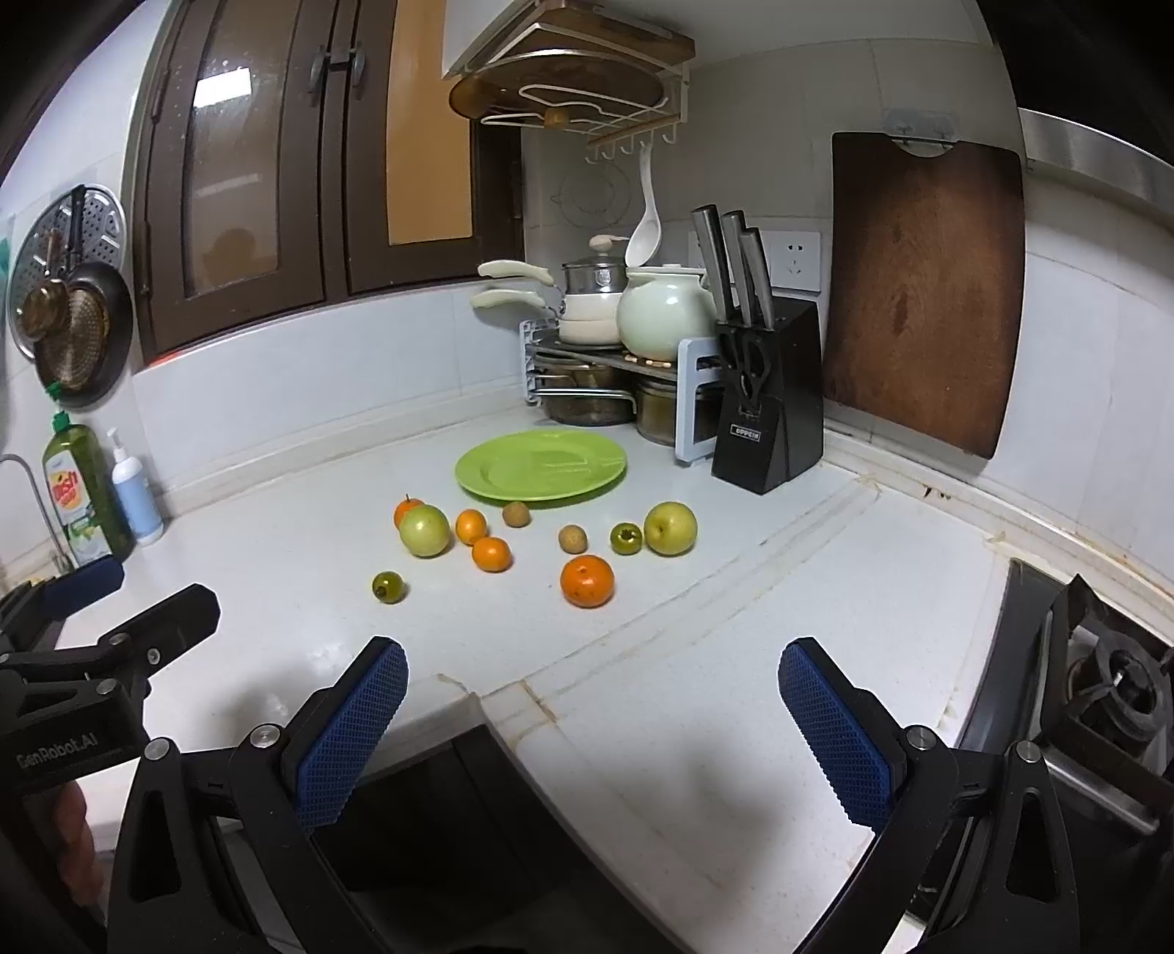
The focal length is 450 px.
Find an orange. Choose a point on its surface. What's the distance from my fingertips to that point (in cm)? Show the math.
Where the fingertips would meet: pixel (597, 628), depth ~ 12.9 cm
Orange: pixel (588, 581), depth ~ 34.7 cm
Ahead = object depth - fingertip depth = 34.7 - 12.9 = 21.8 cm
Right of the fingertips ~ -0.5 cm
Down from the fingertips ~ 2.3 cm
Total distance = sqrt(ahead**2 + right**2 + down**2) = sqrt(21.8**2 + (-0.5)**2 + 2.3**2) = 21.9 cm
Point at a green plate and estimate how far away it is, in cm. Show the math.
Position in the image: (532, 465)
Edges: (456, 465), (625, 465)
Size in pixels = 625 - 456 = 169 px
Actual size ~ 22.0 cm
Depth = focal length * actual size / size in pixels = 450 * 22.0 / 169 = 58.6 cm
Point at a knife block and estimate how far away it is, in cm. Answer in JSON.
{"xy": [768, 442], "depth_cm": 49.4}
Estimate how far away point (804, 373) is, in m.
0.483
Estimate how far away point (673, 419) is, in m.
0.636
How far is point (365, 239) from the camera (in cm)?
62.2
